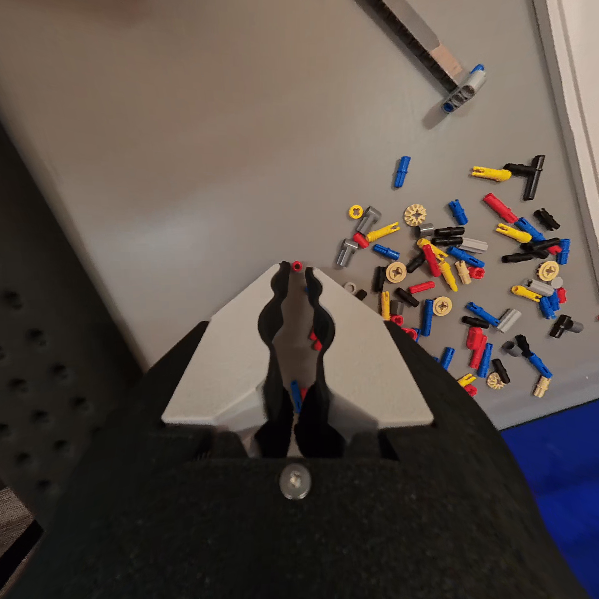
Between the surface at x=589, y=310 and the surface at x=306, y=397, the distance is 20.0 centimeters.
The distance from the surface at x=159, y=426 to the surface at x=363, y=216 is 13.8 centimeters.
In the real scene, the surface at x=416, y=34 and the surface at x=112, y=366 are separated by 23.8 centimeters, point to point.
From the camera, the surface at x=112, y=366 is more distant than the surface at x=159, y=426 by 9.1 centimeters.
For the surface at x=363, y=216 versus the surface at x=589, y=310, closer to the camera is the surface at x=363, y=216.
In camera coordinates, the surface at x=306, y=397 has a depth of 18.0 centimeters.
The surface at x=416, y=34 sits 13.1 centimeters from the camera.
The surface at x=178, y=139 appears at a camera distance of 14.2 centimeters.
